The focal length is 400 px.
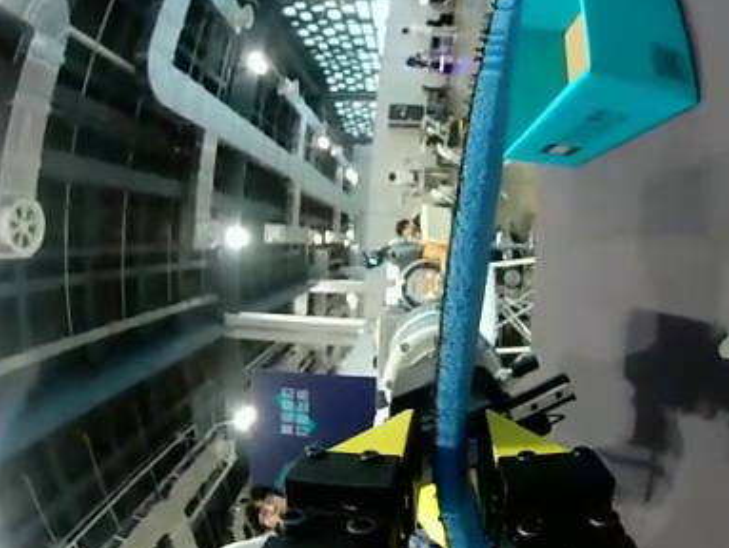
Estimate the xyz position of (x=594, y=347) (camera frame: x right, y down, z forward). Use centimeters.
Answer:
(35.9, 12.0, 55.1)

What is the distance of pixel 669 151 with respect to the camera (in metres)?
0.35

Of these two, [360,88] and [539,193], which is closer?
[539,193]

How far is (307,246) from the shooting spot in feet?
25.68

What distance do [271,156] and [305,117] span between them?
3.570 ft

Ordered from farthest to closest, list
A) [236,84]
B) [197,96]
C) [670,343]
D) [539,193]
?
[236,84] → [197,96] → [539,193] → [670,343]

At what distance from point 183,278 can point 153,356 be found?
1448 millimetres

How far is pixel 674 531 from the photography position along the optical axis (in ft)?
0.91

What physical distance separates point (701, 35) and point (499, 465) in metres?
0.47

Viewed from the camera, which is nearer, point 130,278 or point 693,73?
point 693,73

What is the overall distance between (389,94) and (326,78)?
1.75m

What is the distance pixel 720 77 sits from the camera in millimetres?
240

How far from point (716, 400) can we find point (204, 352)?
727.4cm

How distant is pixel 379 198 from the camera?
6982 millimetres

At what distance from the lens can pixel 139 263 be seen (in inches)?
205.84

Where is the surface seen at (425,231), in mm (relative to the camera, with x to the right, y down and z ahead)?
(447, -317, 2930)

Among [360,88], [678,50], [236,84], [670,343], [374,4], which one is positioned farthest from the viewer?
[360,88]

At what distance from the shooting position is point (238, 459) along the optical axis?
7.32 m

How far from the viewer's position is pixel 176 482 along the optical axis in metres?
5.50

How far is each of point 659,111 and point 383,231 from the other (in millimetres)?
6661

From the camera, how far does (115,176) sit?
450.9 cm

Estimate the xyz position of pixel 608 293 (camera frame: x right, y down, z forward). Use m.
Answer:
(0.357, 0.032, 0.514)

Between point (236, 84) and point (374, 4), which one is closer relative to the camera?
point (374, 4)
